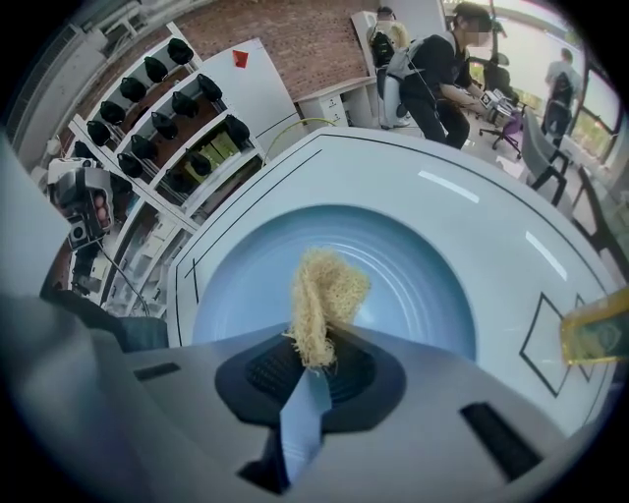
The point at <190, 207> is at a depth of 116.7 centimeters.
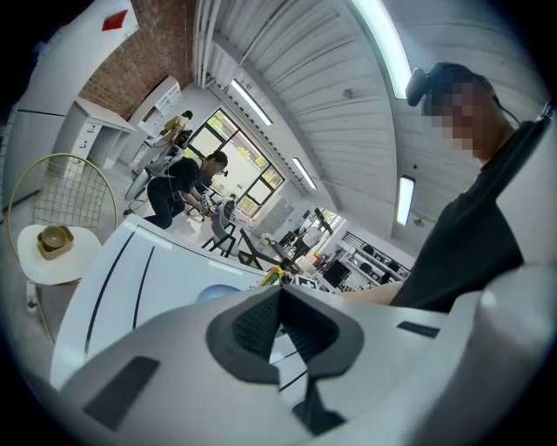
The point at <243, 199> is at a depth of 436.1 centimeters.
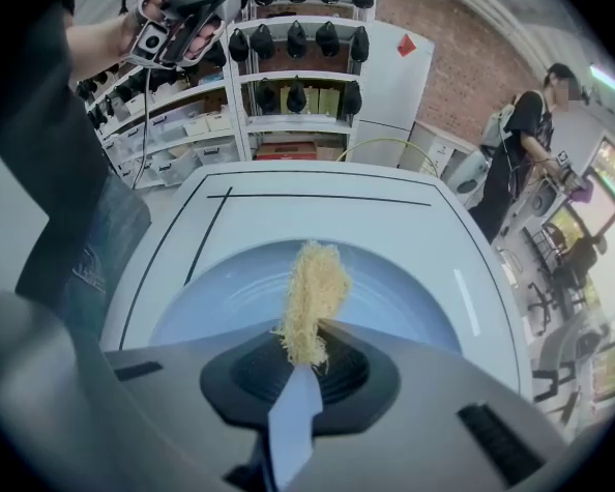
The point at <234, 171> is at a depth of 28.2 centimeters.
